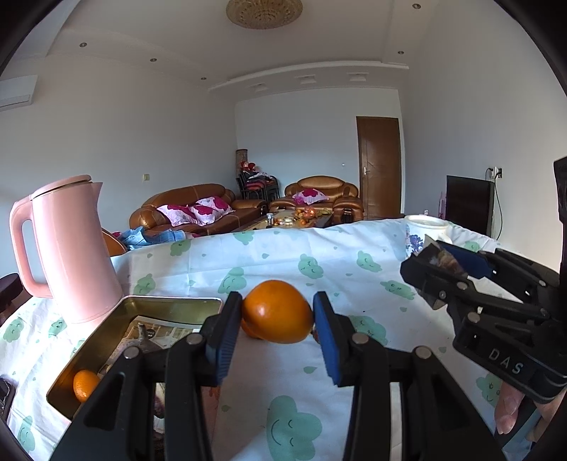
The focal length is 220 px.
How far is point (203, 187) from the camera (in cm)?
325.9
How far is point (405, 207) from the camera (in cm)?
379.6
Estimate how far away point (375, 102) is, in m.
3.352
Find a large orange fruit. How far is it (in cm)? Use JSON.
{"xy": [276, 314], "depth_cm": 10.2}
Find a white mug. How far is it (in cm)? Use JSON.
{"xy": [418, 225], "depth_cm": 33.9}
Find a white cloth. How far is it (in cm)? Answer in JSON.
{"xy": [351, 261], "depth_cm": 41.9}
